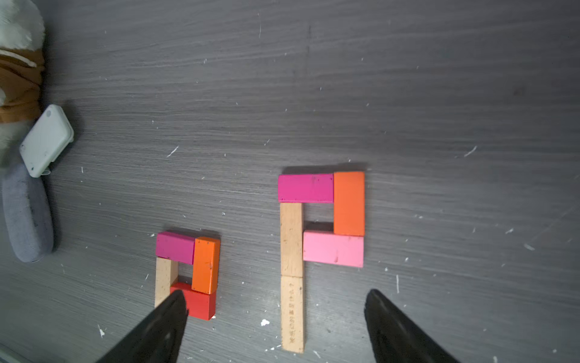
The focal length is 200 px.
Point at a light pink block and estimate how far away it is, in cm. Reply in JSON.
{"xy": [327, 247], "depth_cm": 20.9}
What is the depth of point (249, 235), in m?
0.249
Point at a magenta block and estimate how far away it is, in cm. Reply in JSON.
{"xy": [174, 248], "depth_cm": 26.1}
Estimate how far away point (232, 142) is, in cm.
25.8
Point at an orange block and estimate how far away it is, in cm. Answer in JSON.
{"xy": [349, 182], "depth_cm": 20.4}
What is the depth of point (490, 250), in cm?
18.2
